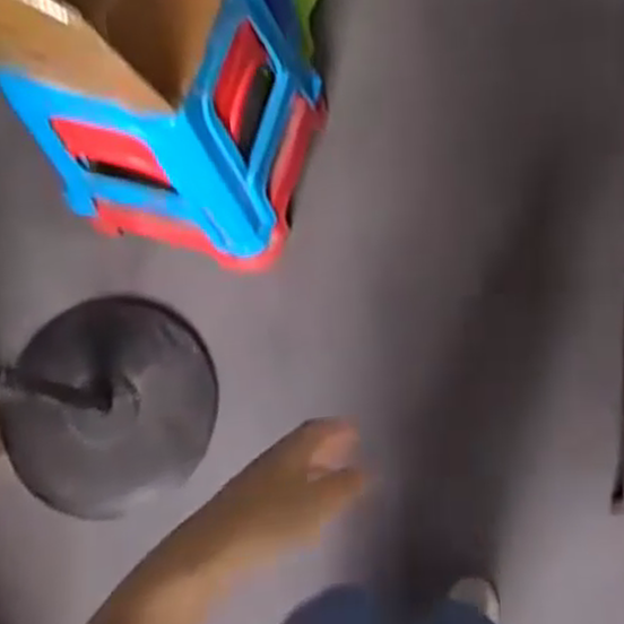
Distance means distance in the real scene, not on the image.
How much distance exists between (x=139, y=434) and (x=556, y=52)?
1147 mm

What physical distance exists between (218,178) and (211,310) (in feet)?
1.431

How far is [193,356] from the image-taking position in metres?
1.529

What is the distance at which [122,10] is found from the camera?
1.117 metres

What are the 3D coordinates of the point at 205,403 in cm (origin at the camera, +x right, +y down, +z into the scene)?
(-18.6, 15.9, 153.8)

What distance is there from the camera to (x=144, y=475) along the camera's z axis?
1.531 meters

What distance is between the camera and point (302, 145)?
1.485 m

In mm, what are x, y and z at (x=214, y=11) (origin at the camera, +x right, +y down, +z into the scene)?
(-128, -401, 1106)

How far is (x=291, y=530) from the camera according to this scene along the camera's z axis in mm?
492

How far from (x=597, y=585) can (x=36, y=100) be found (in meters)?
1.415

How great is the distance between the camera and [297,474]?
0.511m

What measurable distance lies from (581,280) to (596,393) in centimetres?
24.7

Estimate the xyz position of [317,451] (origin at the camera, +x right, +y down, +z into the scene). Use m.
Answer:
(0.005, 0.088, 0.544)

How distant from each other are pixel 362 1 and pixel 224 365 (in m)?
0.840

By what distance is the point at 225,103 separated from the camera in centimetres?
120.1

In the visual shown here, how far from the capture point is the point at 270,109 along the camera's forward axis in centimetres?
136.2

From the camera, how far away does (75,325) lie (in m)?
1.503
